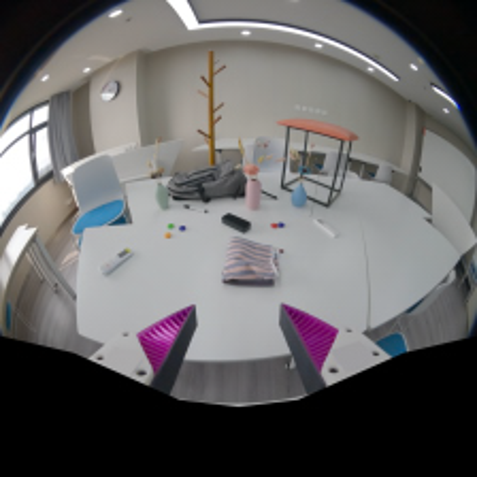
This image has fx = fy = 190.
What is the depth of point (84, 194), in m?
1.057
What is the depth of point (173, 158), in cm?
169.9
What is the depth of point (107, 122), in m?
1.873
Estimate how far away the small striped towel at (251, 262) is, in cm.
61.8
